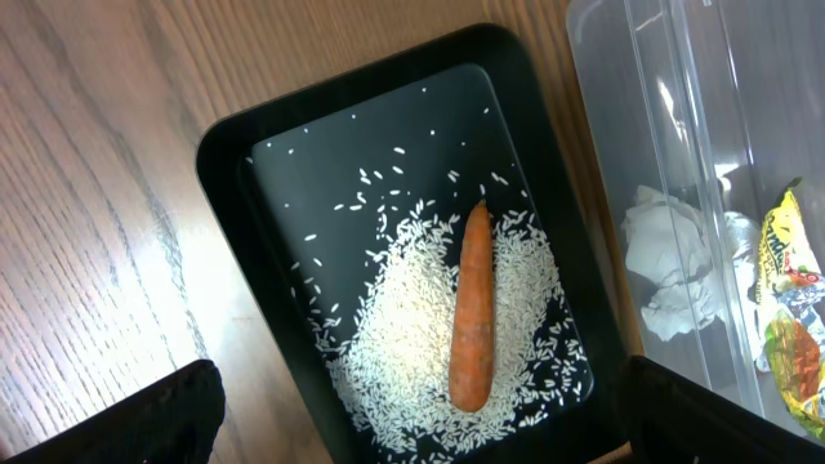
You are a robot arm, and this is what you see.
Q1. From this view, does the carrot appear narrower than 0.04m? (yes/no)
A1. Yes.

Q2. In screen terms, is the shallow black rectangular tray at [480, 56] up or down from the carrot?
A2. Up.

